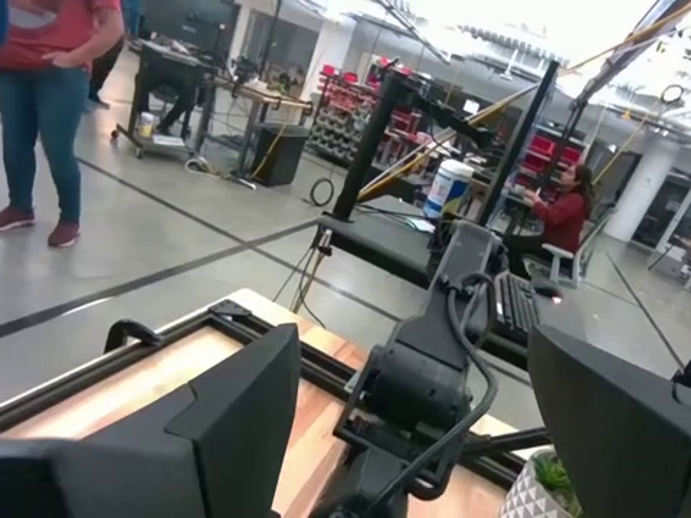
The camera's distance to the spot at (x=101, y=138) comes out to 4.7 meters.
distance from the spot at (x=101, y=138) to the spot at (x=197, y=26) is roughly 1.5 meters
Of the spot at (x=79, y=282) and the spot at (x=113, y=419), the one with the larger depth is the spot at (x=79, y=282).
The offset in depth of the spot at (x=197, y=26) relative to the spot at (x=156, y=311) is 2.2 meters.
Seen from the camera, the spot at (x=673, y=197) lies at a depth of 4.7 meters.
